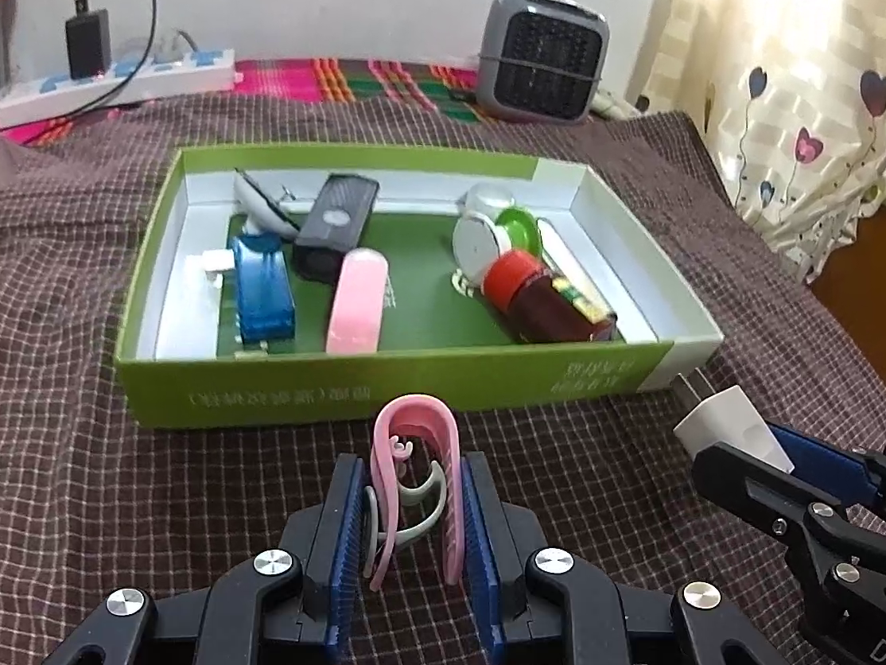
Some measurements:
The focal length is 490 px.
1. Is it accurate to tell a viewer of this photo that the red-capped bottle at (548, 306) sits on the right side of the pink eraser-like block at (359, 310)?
yes
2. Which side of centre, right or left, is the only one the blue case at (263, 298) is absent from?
right
